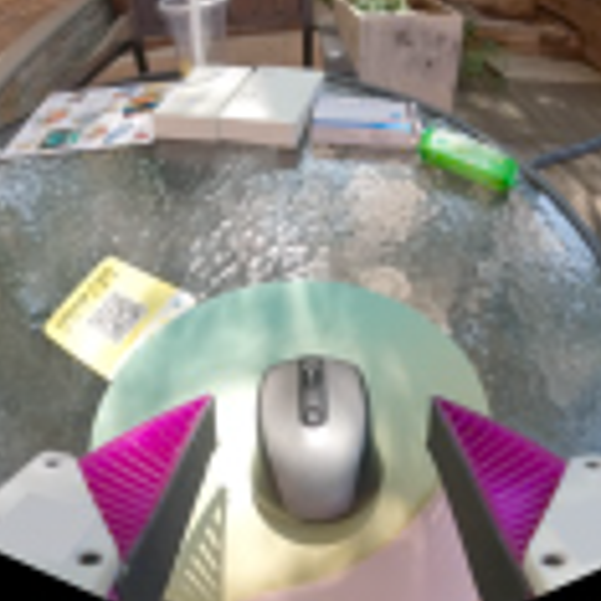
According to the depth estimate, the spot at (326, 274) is 312 mm from the camera.
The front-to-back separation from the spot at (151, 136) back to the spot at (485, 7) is 2271 mm.
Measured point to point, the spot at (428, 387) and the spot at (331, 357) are 61 mm apart.
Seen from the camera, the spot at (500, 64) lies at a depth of 2288 mm.
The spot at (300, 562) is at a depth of 193 mm.
